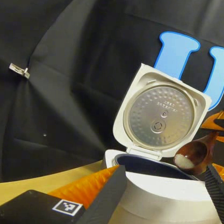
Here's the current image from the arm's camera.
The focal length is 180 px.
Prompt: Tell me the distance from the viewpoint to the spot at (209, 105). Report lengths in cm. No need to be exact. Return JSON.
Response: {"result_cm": 43}

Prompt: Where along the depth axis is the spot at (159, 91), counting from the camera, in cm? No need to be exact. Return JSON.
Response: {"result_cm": 43}

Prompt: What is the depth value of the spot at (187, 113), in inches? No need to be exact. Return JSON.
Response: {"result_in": 18}

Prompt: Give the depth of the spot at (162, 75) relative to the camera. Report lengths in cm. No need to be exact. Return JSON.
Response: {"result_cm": 41}

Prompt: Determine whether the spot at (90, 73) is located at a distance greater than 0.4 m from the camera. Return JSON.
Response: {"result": true}

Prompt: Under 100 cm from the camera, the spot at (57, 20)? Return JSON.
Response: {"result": true}

